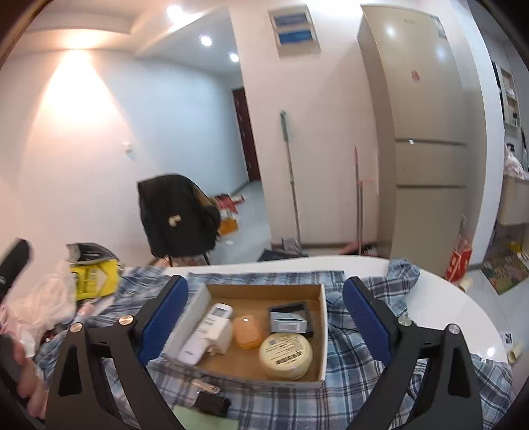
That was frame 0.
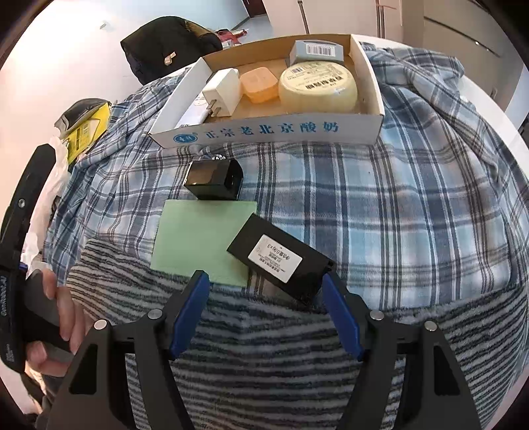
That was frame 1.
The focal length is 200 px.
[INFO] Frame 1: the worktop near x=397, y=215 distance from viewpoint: 13.2 cm
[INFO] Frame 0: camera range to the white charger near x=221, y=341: 27.1 cm
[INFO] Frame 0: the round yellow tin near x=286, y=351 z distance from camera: 22.6 cm
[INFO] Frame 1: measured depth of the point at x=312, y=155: 16.6 cm
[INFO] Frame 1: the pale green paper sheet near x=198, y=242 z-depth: 16.5 cm
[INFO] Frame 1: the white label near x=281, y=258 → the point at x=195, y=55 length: 145.7 cm
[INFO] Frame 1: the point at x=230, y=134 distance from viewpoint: 17.9 cm
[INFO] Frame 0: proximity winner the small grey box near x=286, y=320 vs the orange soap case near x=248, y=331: the small grey box
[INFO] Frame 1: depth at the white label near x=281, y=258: 12.7 cm
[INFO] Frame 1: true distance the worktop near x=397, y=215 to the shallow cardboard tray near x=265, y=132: 13.2 cm
